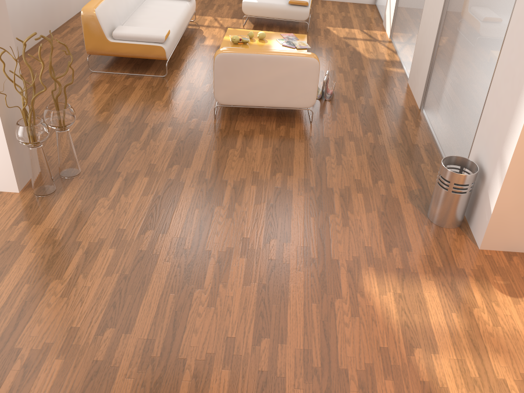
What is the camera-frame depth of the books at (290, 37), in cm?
639.9
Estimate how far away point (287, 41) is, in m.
6.25
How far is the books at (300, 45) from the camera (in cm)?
615.7
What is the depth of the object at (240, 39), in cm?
607.1
